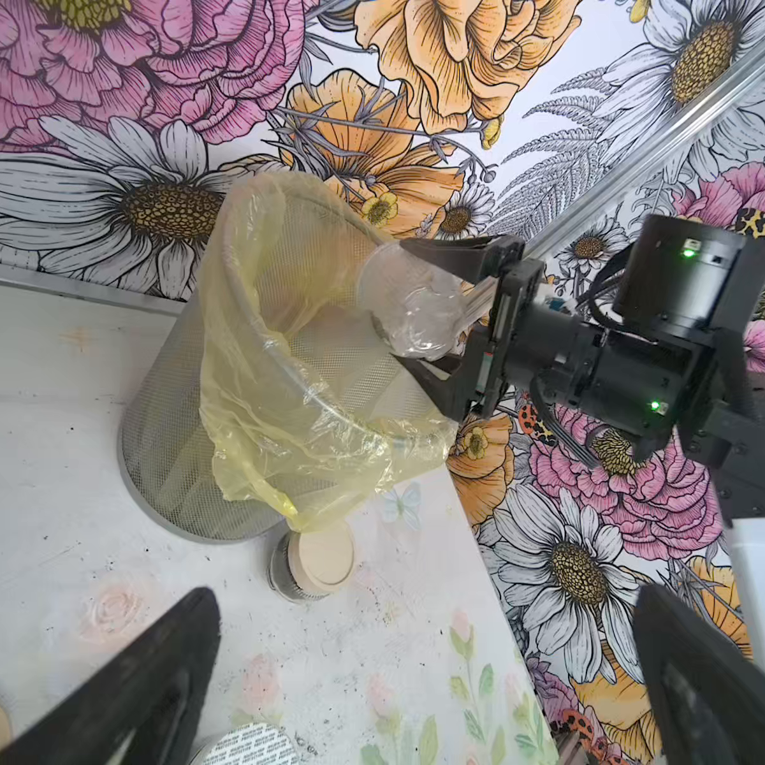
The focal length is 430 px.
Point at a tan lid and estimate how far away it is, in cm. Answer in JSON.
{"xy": [320, 551], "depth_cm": 45.8}
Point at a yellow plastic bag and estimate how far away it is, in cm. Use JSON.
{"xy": [325, 423], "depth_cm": 27.9}
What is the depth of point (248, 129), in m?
0.452
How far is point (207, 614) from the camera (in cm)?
9.1
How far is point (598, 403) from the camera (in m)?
0.288
